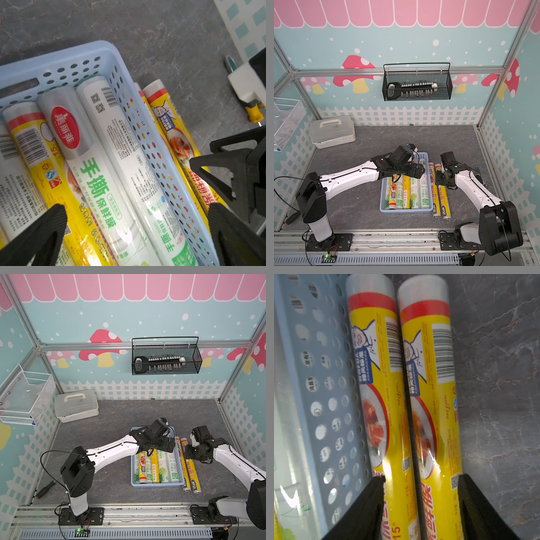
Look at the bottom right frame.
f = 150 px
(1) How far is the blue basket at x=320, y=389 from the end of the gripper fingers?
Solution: 0.089 meters.
